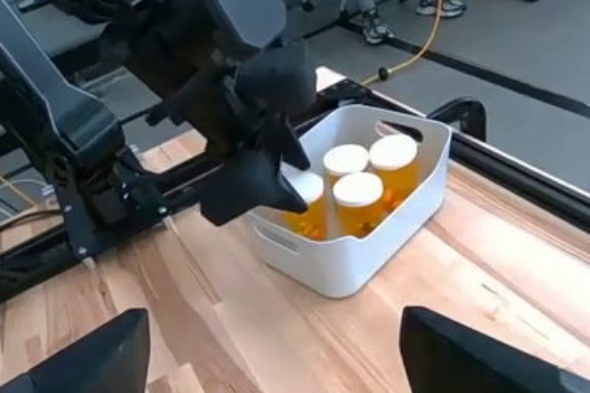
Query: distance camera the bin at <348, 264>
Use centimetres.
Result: About 43.7 cm.
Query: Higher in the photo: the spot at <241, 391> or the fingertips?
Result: The fingertips.
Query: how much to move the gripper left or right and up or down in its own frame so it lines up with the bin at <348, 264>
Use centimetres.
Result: Right: 8.9 cm; down: 11.6 cm.
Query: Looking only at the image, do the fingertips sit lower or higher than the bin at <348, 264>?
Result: Lower.
